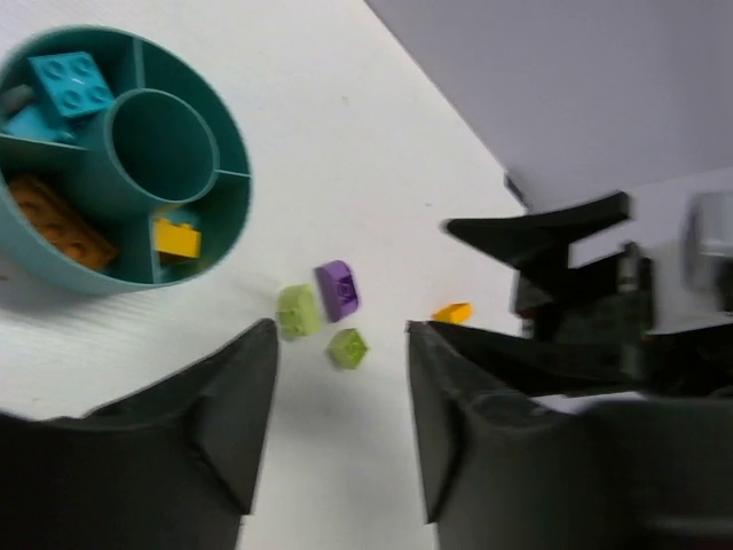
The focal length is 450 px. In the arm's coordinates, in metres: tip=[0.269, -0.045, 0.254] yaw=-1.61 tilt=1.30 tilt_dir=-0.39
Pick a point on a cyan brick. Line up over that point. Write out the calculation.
Cyan brick: at (71, 80)
Spot straight below the gripper: (68, 358)
Error right in the picture ≈ -0.049 m
Error up in the picture ≈ 0.144 m
Picture right, in the arm's axes = (cos(yaw), sin(yaw)) = (cos(-1.61), sin(-1.61)) = (-0.039, -0.999)
Picture up, in the arm's axes = (-sin(yaw), cos(yaw)) = (0.999, -0.039)
Move = error right × picture right + error up × picture up = -0.049 × (-0.039, -0.999) + 0.144 × (0.999, -0.039) = (0.146, 0.043) m
Goal = tip + move = (0.269, -0.045) + (0.146, 0.043) = (0.415, -0.002) m
Distance to move = √(0.146² + 0.043²) = 0.152 m
Lined up before moving (within 0.02 m)? 0.152 ≥ 0.02, so no
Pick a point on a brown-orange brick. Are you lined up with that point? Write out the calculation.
Brown-orange brick: at (63, 221)
Spot straight below the gripper: (68, 358)
Error right in the picture ≈ -0.031 m
Error up in the picture ≈ 0.076 m
Picture right, in the arm's axes = (cos(yaw), sin(yaw)) = (cos(-1.61), sin(-1.61)) = (-0.039, -0.999)
Picture up, in the arm's axes = (-sin(yaw), cos(yaw)) = (0.999, -0.039)
Move = error right × picture right + error up × picture up = -0.031 × (-0.039, -0.999) + 0.076 × (0.999, -0.039) = (0.077, 0.028) m
Goal = tip + move = (0.269, -0.045) + (0.077, 0.028) = (0.346, -0.017) m
Distance to move = √(0.077² + 0.028²) = 0.082 m
Lined up (within 0.02 m)? 0.082 ≥ 0.02, so no
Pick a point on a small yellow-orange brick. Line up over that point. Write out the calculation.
Small yellow-orange brick: at (176, 237)
Spot straight below the gripper: (68, 358)
Error right in the picture ≈ 0.033 m
Error up in the picture ≈ 0.079 m
Picture right, in the arm's axes = (cos(yaw), sin(yaw)) = (cos(-1.61), sin(-1.61)) = (-0.039, -0.999)
Picture up, in the arm's axes = (-sin(yaw), cos(yaw)) = (0.999, -0.039)
Move = error right × picture right + error up × picture up = 0.033 × (-0.039, -0.999) + 0.079 × (0.999, -0.039) = (0.078, -0.036) m
Goal = tip + move = (0.269, -0.045) + (0.078, -0.036) = (0.347, -0.081) m
Distance to move = √(0.078² + (-0.036)²) = 0.086 m
Lined up before moving (within 0.02 m)? 0.086 ≥ 0.02, so no
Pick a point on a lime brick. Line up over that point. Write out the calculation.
Lime brick: at (297, 309)
Spot straight below the gripper: (68, 358)
Error right in the picture ≈ 0.175 m
Error up in the picture ≈ 0.054 m
Picture right, in the arm's axes = (cos(yaw), sin(yaw)) = (cos(-1.61), sin(-1.61)) = (-0.039, -0.999)
Picture up, in the arm's axes = (-sin(yaw), cos(yaw)) = (0.999, -0.039)
Move = error right × picture right + error up × picture up = 0.175 × (-0.039, -0.999) + 0.054 × (0.999, -0.039) = (0.047, -0.177) m
Goal = tip + move = (0.269, -0.045) + (0.047, -0.177) = (0.316, -0.222) m
Distance to move = √(0.047² + (-0.177)²) = 0.183 m
Lined up before moving (within 0.02 m)? 0.183 ≥ 0.02, so no
